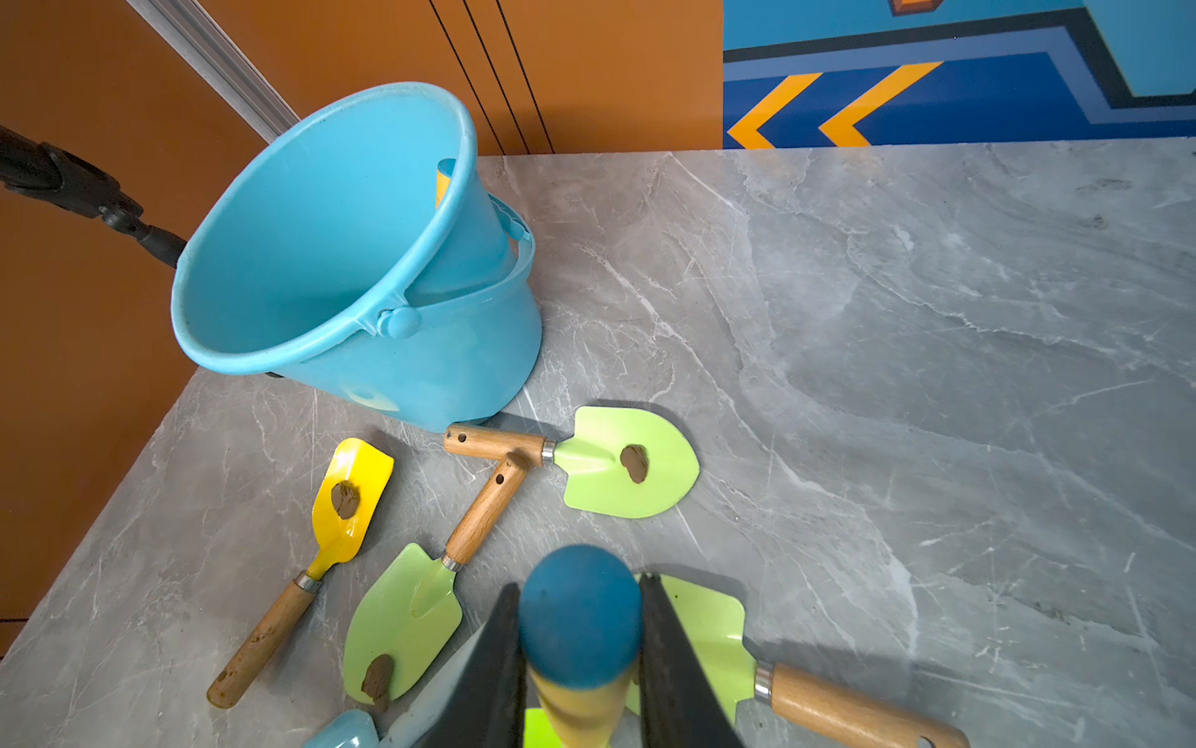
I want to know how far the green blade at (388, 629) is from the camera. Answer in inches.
about 12.1 in
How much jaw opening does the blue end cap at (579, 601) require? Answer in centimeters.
about 2.3 cm
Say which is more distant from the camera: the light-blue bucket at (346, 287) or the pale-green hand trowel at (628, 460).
the light-blue bucket
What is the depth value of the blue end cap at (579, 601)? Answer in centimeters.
about 8.0 cm
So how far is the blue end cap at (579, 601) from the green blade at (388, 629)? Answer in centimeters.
about 30.2 cm
